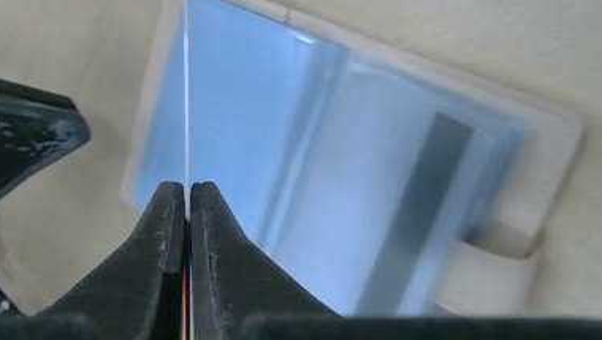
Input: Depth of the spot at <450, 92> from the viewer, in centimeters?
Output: About 21.4 cm.
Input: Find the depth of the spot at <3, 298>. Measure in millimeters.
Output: Estimated at 359 mm.
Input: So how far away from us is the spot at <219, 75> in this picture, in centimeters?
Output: 26.1 cm, roughly.
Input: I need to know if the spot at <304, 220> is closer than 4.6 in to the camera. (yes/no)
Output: No.
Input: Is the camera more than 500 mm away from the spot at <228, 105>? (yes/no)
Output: No.
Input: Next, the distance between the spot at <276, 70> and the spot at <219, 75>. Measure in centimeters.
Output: About 2.7 cm.
